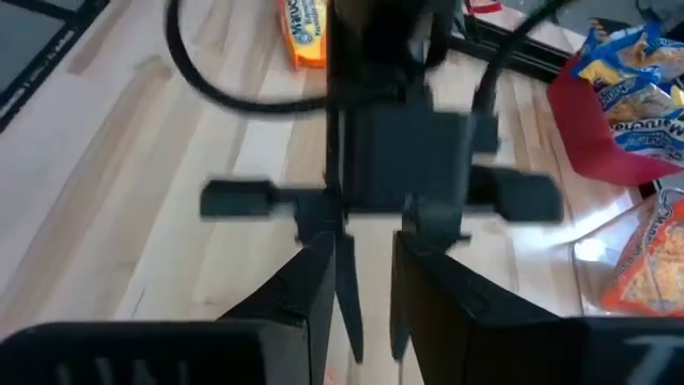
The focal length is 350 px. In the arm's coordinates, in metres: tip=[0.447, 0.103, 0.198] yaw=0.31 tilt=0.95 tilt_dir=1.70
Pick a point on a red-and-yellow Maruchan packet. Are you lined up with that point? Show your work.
Red-and-yellow Maruchan packet: at (302, 33)
Where the gripper would land if lowered straight down: (294, 348)
Error right in the picture: about -0.019 m, after correcting for the viewing angle (in raw pixels, the point is right of the landing spot)
Error up in the picture: about 0.336 m
Picture right, in the arm's axes = (cos(yaw), sin(yaw)) = (cos(0.31), sin(0.31)) = (0.952, 0.305)
Picture up, in the arm's axes = (-sin(yaw), cos(yaw)) = (-0.305, 0.952)
Move = error right * picture right + error up * picture up = -0.019 * (0.952, 0.305) + 0.336 * (-0.305, 0.952) = (-0.121, 0.314) m
Target = tip + move = (0.447, 0.103) + (-0.121, 0.314) = (0.326, 0.417) m
Distance to move = sqrt((-0.121)^2 + 0.314^2) = 0.337 m
Lined up (within 0.02 m)? 0.337 >= 0.02, so no
